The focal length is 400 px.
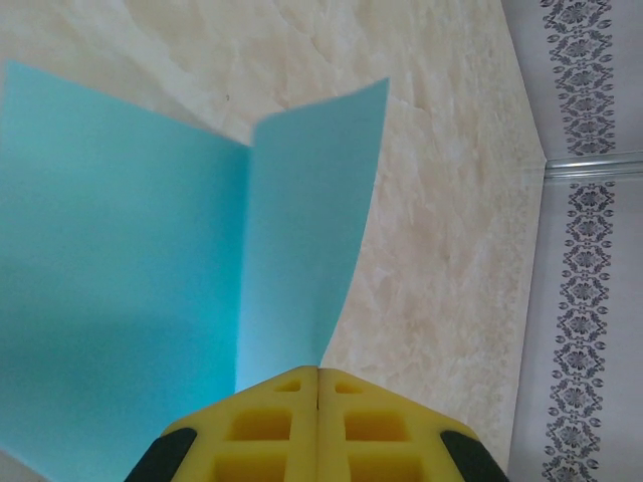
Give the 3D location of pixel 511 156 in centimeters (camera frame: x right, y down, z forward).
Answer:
(27.1, -12.1, 54.0)

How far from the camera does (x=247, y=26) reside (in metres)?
0.173

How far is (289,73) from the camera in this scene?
0.195 m

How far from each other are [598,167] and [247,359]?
0.815 m

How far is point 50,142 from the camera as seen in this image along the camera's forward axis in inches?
4.60

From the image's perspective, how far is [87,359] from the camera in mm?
126

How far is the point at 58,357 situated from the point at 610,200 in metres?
0.863

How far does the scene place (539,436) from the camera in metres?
0.632

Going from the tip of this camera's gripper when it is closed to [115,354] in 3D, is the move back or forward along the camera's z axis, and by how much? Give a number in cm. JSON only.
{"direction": "forward", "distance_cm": 3.9}

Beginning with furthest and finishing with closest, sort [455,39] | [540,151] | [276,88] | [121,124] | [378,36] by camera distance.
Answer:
1. [540,151]
2. [455,39]
3. [378,36]
4. [276,88]
5. [121,124]

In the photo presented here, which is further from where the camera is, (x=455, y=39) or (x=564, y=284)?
(x=564, y=284)

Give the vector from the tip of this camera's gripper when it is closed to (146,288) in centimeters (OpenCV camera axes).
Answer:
(-6.1, -1.8, 4.7)

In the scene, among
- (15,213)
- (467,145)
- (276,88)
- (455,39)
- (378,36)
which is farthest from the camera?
(467,145)

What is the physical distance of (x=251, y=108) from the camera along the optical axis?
0.177 meters

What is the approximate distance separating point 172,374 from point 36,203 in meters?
0.075

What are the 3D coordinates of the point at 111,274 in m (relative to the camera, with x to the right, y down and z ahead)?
(-0.068, 0.010, 0.131)

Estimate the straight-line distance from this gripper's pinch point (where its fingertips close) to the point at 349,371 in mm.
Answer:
158

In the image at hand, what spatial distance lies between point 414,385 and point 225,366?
0.204m

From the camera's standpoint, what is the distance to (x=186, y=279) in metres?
0.153

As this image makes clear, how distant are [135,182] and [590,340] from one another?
0.747m

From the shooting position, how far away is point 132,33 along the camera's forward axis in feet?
0.439

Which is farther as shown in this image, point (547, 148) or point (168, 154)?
point (547, 148)

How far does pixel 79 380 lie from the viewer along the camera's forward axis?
0.408 feet

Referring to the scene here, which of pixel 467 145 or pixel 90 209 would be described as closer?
pixel 90 209

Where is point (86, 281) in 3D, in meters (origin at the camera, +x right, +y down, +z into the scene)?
(-0.073, 0.012, 0.126)

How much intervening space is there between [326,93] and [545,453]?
0.680m

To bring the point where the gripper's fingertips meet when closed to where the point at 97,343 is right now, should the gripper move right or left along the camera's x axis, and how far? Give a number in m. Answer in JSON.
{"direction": "left", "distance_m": 0.072}
